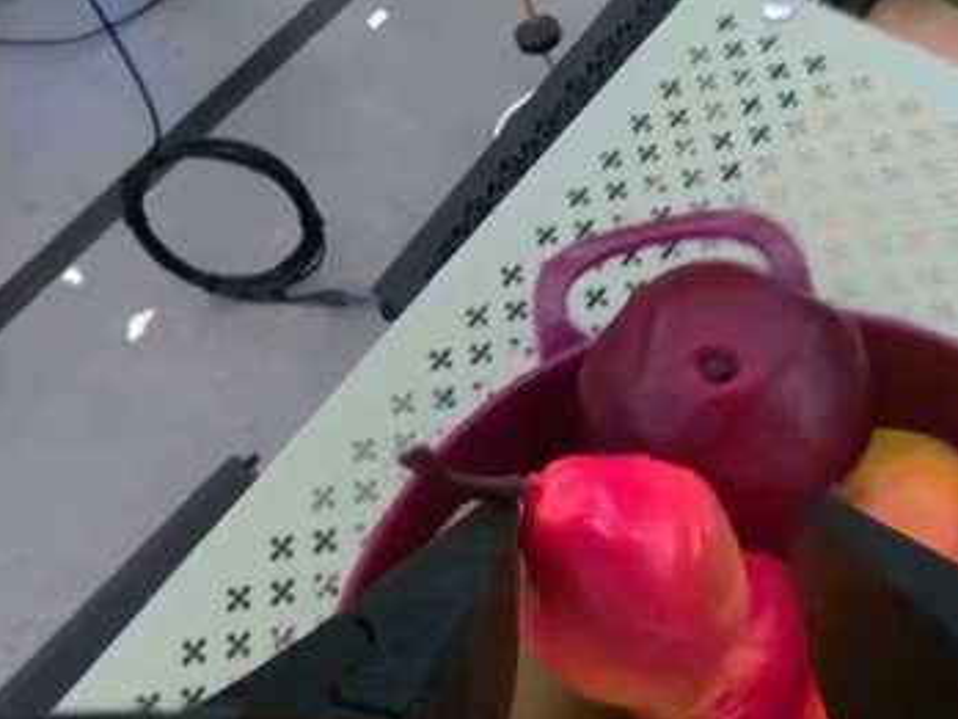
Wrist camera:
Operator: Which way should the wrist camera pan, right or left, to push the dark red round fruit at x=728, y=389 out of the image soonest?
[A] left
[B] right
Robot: [A]
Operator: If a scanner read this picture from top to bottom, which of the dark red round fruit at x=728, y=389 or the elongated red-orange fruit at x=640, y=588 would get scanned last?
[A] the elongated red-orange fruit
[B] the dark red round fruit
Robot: [A]
